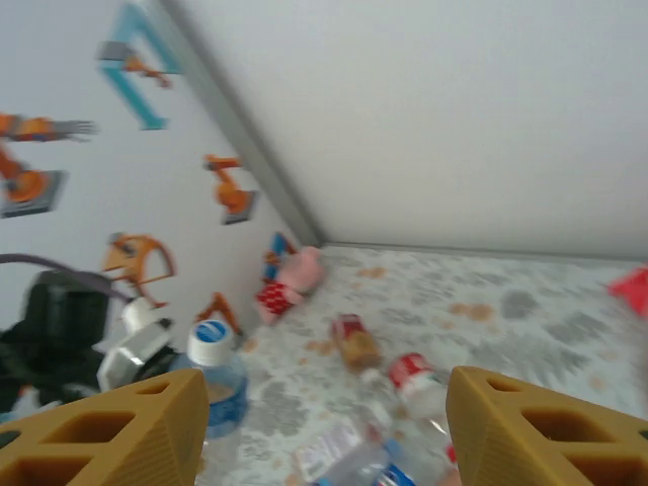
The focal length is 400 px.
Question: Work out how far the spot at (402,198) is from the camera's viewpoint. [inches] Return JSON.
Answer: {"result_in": 33.6}

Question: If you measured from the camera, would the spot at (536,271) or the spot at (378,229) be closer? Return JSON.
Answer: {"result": "spot at (536,271)"}

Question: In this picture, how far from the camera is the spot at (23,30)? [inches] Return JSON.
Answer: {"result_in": 26.7}

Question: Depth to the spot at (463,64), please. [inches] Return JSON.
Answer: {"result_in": 22.7}

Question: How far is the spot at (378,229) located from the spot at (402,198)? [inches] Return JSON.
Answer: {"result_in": 5.7}

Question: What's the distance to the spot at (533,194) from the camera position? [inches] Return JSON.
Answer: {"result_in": 25.9}

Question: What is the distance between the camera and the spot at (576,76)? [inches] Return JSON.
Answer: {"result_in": 19.8}

